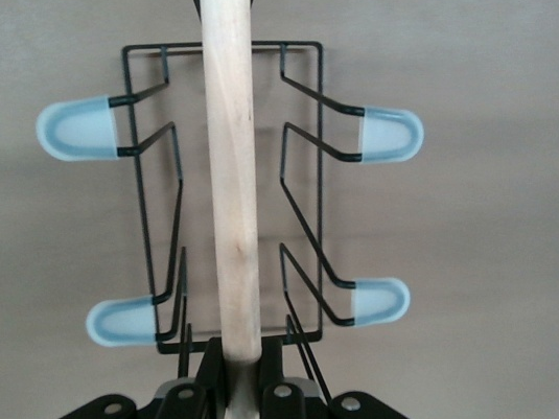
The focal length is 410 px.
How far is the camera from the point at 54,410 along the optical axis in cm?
36.1

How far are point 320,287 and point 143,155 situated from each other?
17.9 cm

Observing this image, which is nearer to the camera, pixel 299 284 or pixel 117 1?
pixel 117 1

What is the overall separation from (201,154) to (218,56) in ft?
0.648

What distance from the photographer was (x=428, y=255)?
346 mm

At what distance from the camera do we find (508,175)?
0.330 m

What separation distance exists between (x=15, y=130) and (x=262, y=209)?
0.624 feet

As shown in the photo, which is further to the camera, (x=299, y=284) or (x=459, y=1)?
(x=299, y=284)

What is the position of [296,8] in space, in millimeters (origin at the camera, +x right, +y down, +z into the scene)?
(11, -139, 279)

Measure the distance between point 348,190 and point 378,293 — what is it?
0.159 metres

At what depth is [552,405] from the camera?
408 millimetres

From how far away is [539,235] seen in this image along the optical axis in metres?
0.349

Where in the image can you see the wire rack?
[301,193]

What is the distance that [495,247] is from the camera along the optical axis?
0.349 metres

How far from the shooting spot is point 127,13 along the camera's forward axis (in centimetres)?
27.0

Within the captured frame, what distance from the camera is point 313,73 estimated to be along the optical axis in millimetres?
293

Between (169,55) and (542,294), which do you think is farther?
(542,294)

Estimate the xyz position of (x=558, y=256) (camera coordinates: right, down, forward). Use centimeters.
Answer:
(24.4, 4.1, 35.7)
